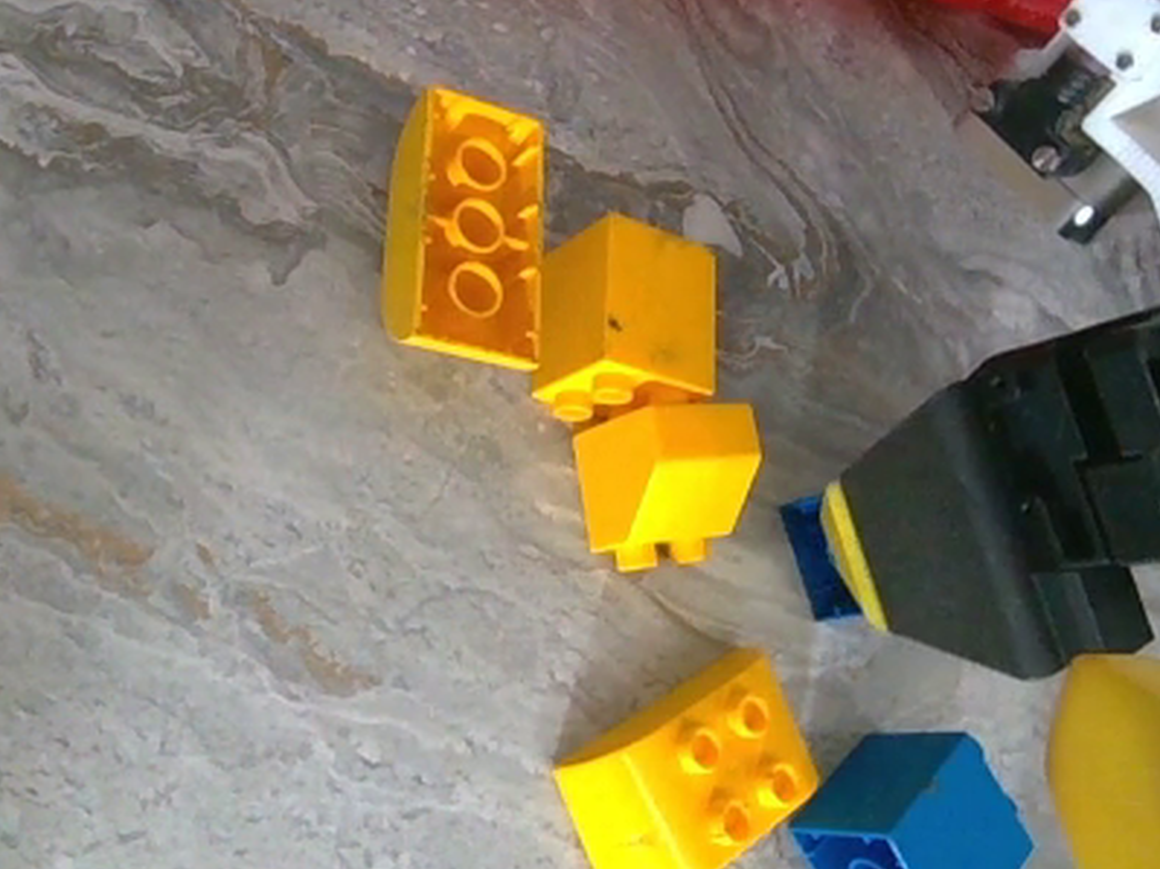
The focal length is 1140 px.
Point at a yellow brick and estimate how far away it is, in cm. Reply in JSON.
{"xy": [707, 771], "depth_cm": 24.2}
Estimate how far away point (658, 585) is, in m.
0.280
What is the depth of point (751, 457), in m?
0.265
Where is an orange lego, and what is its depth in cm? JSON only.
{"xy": [629, 292], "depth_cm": 26.4}
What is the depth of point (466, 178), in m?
0.265
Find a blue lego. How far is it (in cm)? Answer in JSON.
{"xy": [914, 838], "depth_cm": 25.2}
